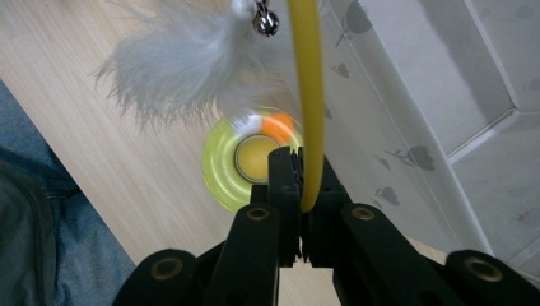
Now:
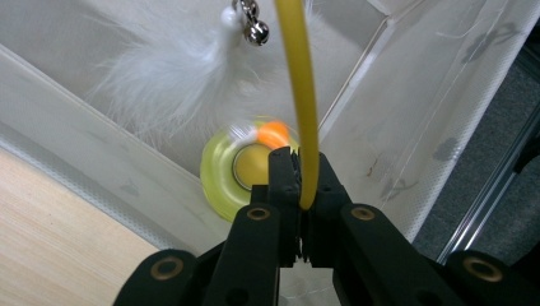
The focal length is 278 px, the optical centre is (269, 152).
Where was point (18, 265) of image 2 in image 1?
[177, 169]
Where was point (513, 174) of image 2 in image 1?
hidden
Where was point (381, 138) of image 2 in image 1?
[528, 198]
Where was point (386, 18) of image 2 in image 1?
[514, 108]
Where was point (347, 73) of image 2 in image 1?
[469, 135]
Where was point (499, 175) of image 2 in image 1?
hidden
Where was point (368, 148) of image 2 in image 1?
[511, 201]
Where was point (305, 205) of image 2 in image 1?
on the gripper
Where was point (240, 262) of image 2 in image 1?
on the gripper
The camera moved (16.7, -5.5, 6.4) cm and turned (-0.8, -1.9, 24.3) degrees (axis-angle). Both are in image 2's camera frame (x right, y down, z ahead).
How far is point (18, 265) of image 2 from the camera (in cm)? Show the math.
Same point in image 1: (177, 169)
Lens distortion: small
Without the rotation = (177, 169) rotated by (0.8, 1.9, -24.3) degrees = (201, 199)
Parallax in x = 201 − 18 = 183 px
Pixels from centre = 201 − 269 = -68 px
Depth = (focal length × move right − pixels from centre × move ahead) ÷ parallax = (278 × 16.7 − (-68) × 6.4) ÷ 183 = (4642.6 − (-435.2)) ÷ 183 = 5077.8 ÷ 183 = 27.7 cm
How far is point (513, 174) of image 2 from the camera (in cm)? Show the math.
Same point in image 1: hidden, so can't triangulate
Depth ≈ 103.5 cm
